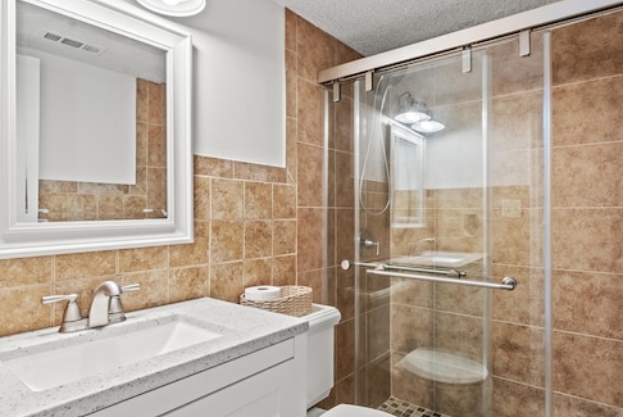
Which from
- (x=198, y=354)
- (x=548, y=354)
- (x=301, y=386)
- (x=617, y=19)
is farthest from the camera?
(x=617, y=19)

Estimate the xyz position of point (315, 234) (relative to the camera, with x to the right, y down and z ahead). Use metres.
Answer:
(0.03, 0.14, 2.08)

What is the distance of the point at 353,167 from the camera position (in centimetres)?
209

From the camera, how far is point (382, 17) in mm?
2018

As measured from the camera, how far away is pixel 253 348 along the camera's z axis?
1.00 m

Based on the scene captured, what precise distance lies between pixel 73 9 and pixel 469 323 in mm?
1878

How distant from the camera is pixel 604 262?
1882mm

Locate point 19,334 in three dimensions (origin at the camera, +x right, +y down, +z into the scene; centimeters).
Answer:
(-82, 35, 109)

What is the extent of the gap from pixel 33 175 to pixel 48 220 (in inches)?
5.3

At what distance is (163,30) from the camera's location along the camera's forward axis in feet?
4.69

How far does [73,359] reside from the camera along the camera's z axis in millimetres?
1067

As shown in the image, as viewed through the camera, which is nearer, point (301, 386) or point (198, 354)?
point (198, 354)

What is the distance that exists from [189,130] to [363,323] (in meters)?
1.35

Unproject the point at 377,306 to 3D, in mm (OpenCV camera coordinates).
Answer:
(359, 529, 2033)

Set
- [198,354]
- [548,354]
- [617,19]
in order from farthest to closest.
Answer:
[617,19] > [548,354] > [198,354]

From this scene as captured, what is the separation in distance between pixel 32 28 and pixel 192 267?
90 centimetres

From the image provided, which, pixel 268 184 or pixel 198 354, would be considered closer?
pixel 198 354

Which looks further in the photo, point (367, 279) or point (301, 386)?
point (367, 279)

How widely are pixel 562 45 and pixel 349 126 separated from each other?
1.21m

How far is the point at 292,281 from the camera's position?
6.36 feet

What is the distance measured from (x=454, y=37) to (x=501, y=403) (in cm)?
168

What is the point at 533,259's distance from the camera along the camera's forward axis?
1525mm

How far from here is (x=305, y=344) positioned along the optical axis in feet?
3.86
